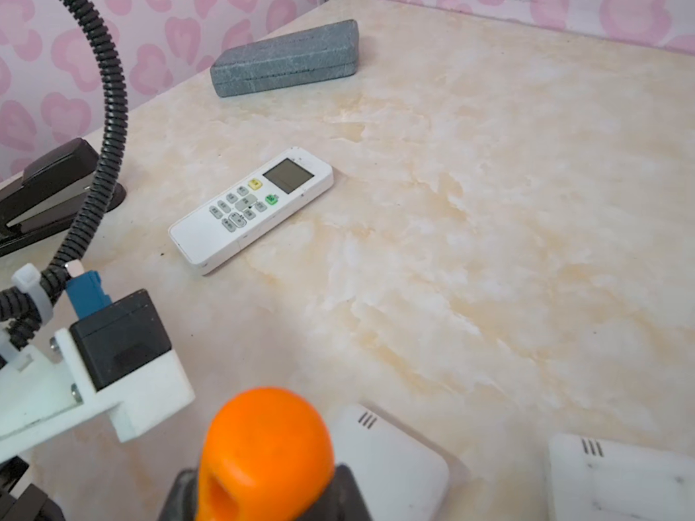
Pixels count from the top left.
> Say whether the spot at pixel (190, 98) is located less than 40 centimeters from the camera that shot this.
no
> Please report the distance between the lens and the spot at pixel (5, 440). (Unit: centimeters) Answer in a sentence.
The spot at pixel (5, 440) sits 13 centimeters from the camera.
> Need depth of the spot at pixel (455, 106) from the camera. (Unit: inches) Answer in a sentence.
From the viewpoint of this photo, the spot at pixel (455, 106) is 16 inches away.
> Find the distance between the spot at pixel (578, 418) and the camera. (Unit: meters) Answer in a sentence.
The estimated depth of the spot at pixel (578, 418) from the camera is 0.23 meters.
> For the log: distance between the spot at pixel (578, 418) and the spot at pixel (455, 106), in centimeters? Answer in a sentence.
The distance separating the spot at pixel (578, 418) and the spot at pixel (455, 106) is roughly 26 centimeters.
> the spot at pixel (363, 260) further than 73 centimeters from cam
no
